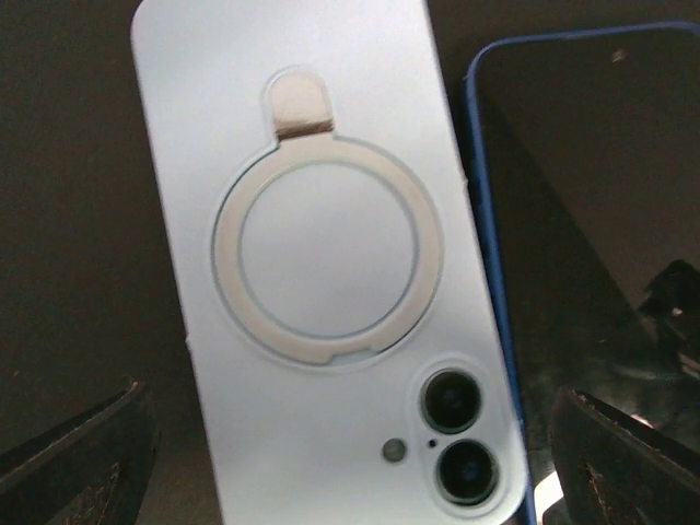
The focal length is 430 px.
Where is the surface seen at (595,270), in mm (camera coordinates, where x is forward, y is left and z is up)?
(118, -68, -1)

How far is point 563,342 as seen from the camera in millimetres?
116

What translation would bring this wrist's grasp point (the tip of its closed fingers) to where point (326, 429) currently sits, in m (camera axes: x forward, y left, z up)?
(0.006, 0.006, -0.006)

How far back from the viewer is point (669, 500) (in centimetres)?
6.0

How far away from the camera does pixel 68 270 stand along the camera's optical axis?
0.11 m

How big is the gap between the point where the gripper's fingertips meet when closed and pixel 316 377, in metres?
0.01

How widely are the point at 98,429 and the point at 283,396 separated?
0.04 m

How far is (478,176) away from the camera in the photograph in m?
0.11

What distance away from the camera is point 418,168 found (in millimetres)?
107

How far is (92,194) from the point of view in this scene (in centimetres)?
11.2

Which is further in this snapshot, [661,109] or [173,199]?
[661,109]

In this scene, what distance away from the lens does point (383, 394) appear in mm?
103

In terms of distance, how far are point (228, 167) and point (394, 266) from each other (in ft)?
0.15

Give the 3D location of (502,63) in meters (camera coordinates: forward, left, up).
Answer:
(0.119, -0.042, 0.056)

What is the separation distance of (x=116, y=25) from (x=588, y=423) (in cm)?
14.6

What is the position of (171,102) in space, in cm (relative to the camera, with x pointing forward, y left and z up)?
(10.2, 4.3, 3.9)

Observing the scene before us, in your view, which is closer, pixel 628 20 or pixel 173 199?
pixel 173 199

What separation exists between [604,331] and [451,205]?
5.7 cm

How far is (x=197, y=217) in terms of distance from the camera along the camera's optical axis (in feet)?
0.33

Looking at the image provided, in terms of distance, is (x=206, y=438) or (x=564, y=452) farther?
(x=206, y=438)

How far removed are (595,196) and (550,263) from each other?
0.92 inches

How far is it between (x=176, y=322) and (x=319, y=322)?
0.04 metres

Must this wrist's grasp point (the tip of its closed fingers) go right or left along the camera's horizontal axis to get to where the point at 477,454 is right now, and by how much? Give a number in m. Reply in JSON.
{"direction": "right", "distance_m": 0.030}

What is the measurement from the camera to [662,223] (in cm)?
12.1

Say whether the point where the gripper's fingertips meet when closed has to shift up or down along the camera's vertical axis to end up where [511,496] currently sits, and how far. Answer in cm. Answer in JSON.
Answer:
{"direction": "down", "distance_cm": 2.3}
